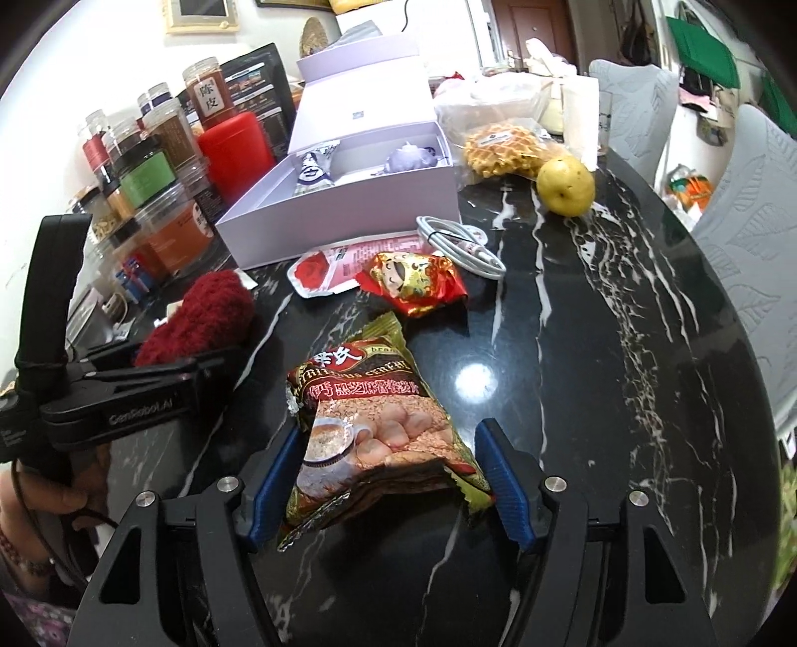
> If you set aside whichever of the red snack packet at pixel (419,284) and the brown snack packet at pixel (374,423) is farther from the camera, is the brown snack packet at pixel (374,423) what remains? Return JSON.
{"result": "yes"}
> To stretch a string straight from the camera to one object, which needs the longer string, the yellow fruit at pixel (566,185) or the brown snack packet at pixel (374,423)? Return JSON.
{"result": "the yellow fruit"}
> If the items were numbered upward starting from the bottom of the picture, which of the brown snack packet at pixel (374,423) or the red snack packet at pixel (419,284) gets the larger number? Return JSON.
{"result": "the red snack packet"}
